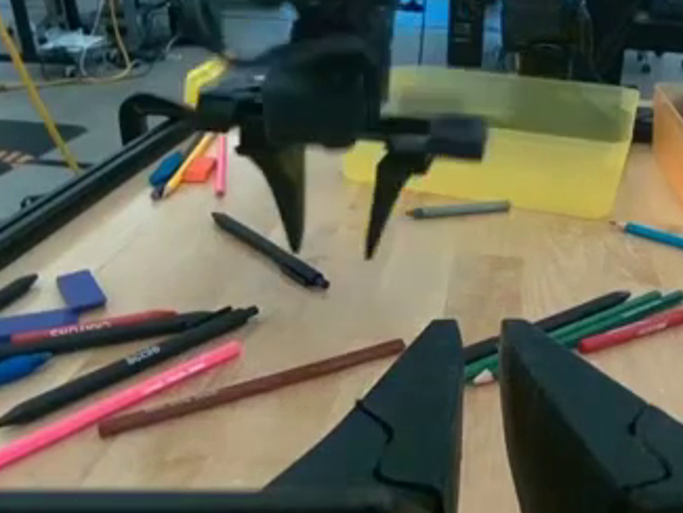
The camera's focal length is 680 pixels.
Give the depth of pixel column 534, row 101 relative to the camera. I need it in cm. Roughly 69.1 cm from the viewpoint.
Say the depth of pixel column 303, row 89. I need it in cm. I'd say 33.8 cm.
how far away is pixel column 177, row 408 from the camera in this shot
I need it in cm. It's roughly 34.9 cm from the lens.
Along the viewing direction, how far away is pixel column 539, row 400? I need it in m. Maybe 0.079 m.
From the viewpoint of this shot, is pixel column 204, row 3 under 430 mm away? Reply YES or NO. YES
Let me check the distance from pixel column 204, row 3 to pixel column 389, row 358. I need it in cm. Around 20.6 cm, point to point.
